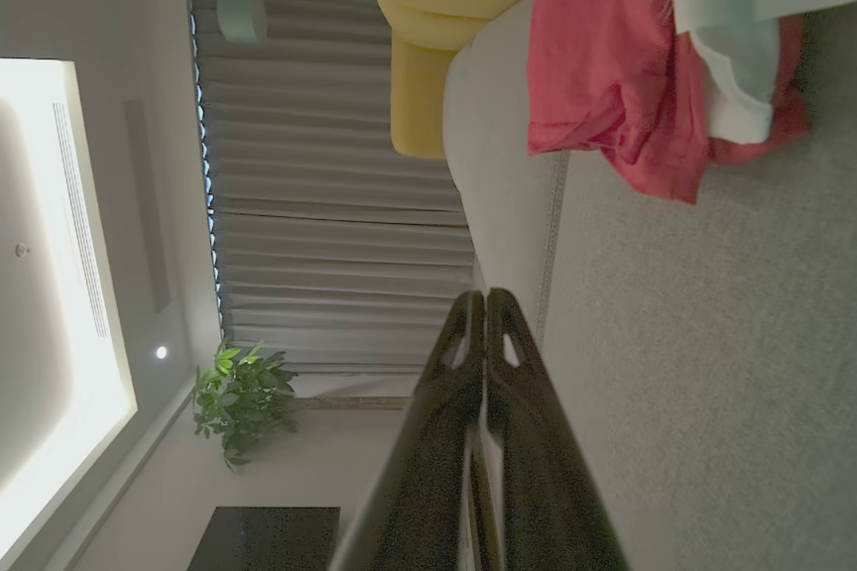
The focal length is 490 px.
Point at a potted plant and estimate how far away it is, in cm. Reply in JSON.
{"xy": [244, 392], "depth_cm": 325.6}
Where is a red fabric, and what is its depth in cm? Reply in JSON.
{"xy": [619, 76], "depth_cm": 16.7}
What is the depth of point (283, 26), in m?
3.289
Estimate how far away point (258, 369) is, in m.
3.337
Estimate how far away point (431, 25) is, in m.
1.609
